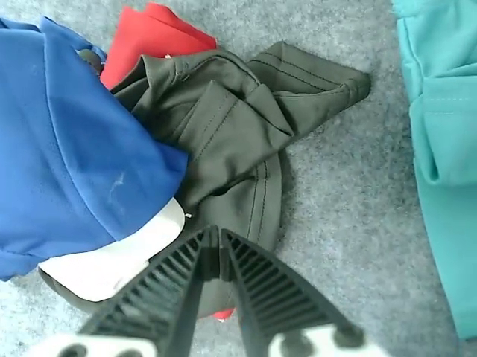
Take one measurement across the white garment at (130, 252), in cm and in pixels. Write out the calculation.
Physical size: about 8.4 cm
Edge pixels: (64, 285), (183, 227)
Apparent size = sqrt((183 - 64)^2 + (285 - 227)^2) = 132 px
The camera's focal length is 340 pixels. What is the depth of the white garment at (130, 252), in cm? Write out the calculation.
Distance from the camera = focal length * physical size / apparent size = 340 * 8.4 / 132 = 21.6 cm
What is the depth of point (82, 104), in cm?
16.6
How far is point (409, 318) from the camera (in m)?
0.197
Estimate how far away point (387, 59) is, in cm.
21.0
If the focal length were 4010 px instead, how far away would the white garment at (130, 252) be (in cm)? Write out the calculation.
Distance from the camera = focal length * physical size / apparent size = 4010 * 8.4 / 132 = 255.2 cm
